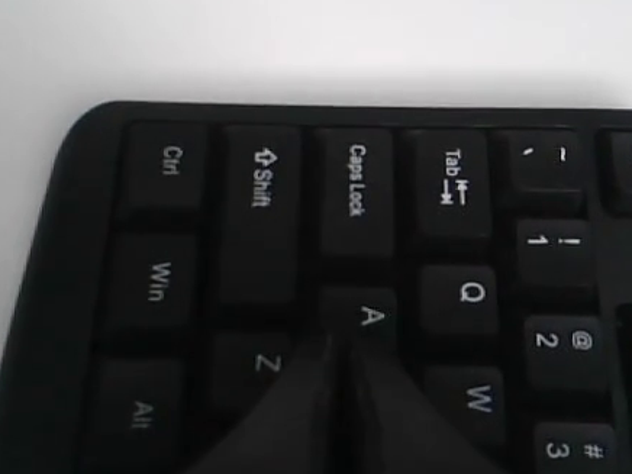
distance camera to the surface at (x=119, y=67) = 17.0 cm
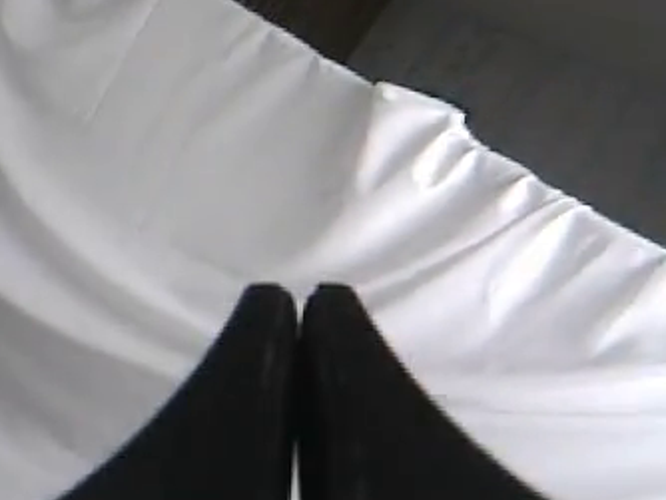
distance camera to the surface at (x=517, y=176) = 139.7 cm
